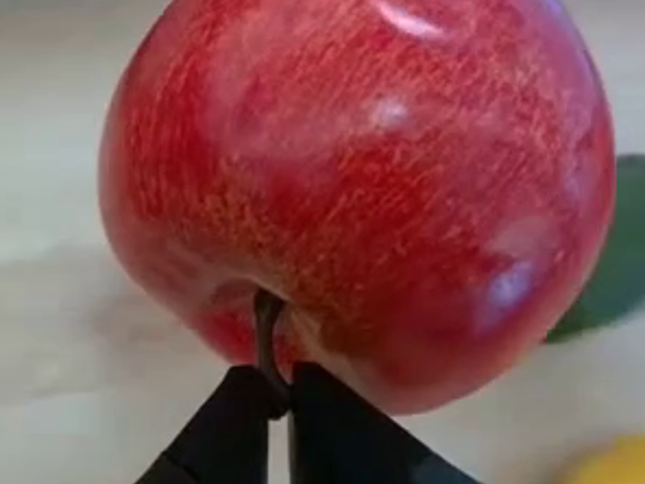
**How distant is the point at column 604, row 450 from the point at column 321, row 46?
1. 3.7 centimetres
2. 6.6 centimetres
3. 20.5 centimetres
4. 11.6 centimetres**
3

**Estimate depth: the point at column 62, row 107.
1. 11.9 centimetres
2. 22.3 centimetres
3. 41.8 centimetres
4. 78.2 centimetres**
2

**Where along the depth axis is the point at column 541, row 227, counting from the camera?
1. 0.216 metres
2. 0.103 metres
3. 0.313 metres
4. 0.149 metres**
2

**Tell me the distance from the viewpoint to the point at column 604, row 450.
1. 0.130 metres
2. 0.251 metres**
2

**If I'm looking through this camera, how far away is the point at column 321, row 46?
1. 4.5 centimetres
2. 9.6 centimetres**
2

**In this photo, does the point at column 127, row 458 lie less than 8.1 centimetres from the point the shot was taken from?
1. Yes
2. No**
2

